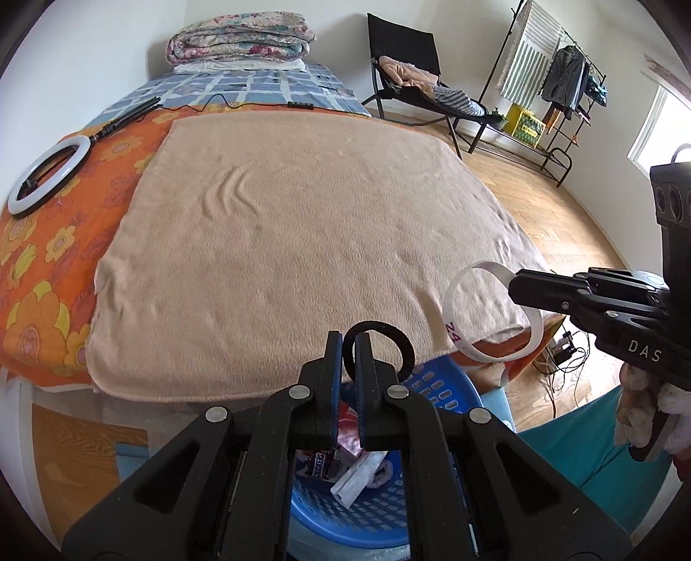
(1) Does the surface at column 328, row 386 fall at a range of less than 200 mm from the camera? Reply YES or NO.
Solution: YES
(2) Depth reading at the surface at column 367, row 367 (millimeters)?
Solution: 92
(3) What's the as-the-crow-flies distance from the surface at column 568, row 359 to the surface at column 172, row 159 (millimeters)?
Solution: 1074
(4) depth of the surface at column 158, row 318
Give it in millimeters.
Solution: 185
